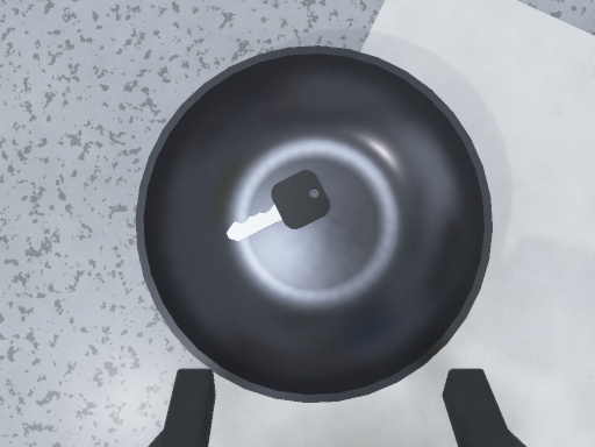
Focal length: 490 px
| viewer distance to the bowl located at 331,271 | 0.206 m |
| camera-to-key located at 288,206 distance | 0.204 m |
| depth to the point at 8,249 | 0.217 m |
